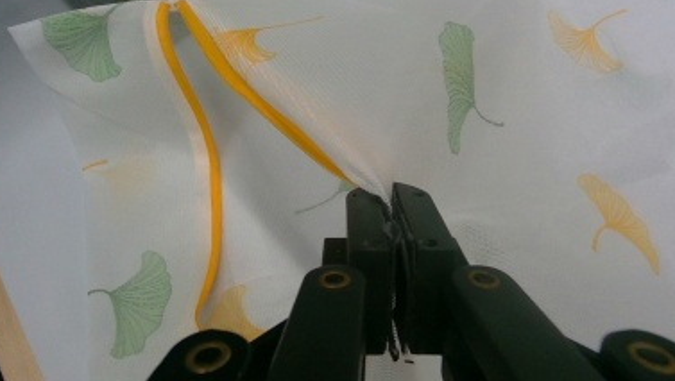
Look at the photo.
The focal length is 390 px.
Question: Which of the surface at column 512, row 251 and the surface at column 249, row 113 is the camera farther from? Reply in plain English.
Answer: I'd go with the surface at column 249, row 113.

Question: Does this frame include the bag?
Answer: Yes

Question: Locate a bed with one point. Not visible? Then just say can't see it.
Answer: can't see it

